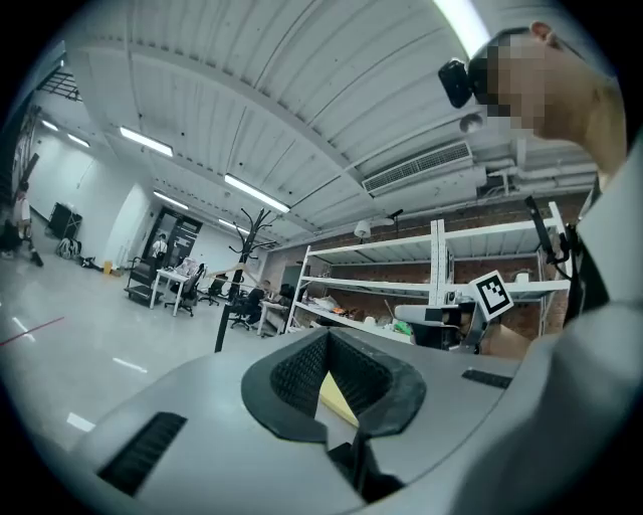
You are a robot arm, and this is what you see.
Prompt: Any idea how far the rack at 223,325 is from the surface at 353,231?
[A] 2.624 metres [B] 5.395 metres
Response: [A] 2.624 metres

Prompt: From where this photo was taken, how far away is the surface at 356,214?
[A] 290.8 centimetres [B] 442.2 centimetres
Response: [A] 290.8 centimetres

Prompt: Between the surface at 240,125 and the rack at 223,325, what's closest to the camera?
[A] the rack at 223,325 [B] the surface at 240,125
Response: [A] the rack at 223,325

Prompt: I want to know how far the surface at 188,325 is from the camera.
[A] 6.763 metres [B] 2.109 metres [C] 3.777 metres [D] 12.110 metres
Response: [B] 2.109 metres

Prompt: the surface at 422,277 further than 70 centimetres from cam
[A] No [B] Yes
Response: [B] Yes

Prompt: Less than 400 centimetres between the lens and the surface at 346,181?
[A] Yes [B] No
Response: [A] Yes

